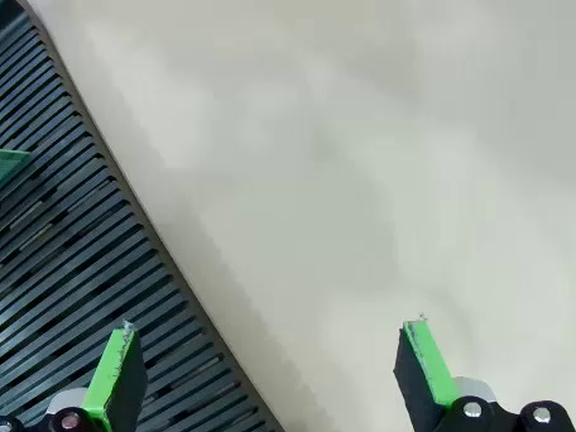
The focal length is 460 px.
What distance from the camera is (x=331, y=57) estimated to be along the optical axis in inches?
10.04

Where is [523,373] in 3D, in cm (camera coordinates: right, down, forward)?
(13.5, 9.0, 22.7)

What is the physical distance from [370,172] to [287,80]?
71 mm

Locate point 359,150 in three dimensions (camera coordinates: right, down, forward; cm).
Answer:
(3.9, -3.6, 24.7)

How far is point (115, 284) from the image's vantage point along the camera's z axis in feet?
0.739

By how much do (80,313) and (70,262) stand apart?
29 millimetres

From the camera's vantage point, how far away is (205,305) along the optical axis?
242 mm

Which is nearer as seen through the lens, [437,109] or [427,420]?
[427,420]

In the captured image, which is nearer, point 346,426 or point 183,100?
point 346,426

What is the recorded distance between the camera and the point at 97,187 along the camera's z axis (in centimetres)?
23.5

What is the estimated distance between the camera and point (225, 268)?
0.244 metres

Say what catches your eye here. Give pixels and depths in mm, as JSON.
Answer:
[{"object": "slotted black rack", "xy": [61, 269], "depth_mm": 228}]

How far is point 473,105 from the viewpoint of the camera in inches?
9.71

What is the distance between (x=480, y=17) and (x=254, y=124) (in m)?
0.159

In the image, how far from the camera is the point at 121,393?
0.372 ft

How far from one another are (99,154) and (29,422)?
0.535 feet

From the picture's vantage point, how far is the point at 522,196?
23.9 cm
